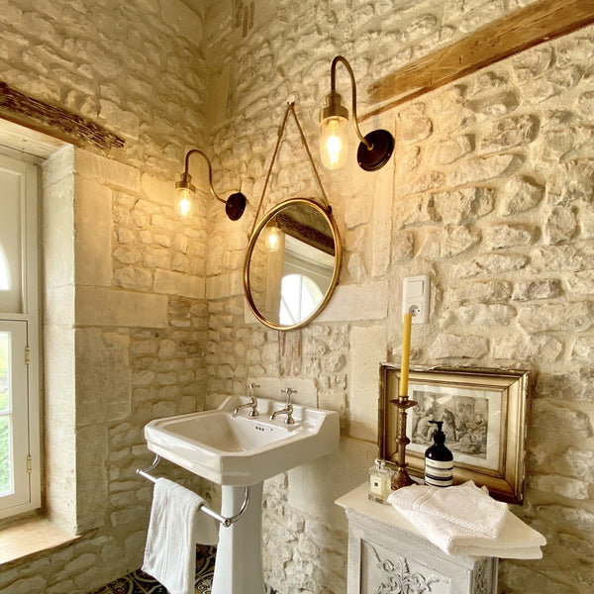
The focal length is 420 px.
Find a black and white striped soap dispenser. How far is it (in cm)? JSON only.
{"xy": [439, 460], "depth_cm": 113.3}
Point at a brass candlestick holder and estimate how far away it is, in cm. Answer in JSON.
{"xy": [402, 444], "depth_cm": 118.4}
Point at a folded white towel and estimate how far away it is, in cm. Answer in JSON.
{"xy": [463, 537], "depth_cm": 91.8}
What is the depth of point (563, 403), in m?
1.096
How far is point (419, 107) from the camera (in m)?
1.379
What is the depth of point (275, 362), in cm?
175.5
